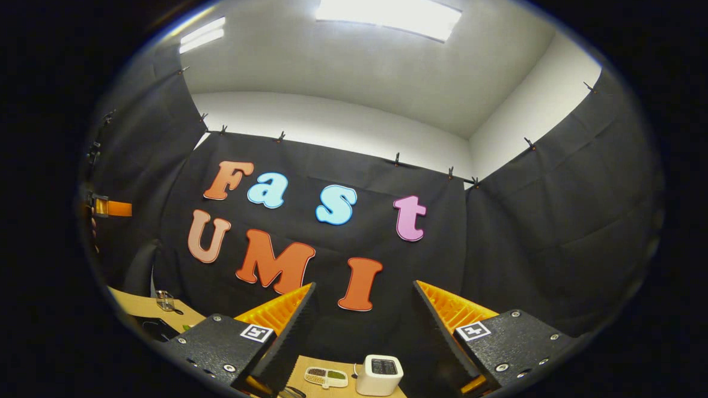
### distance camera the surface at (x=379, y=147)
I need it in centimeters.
221.3

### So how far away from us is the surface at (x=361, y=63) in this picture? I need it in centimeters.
181.4

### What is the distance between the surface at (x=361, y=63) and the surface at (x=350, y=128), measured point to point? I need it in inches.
39.3

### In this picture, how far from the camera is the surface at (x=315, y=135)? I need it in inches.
82.0

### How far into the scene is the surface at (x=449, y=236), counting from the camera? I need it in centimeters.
88.9

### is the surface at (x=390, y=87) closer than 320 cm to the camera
Yes.

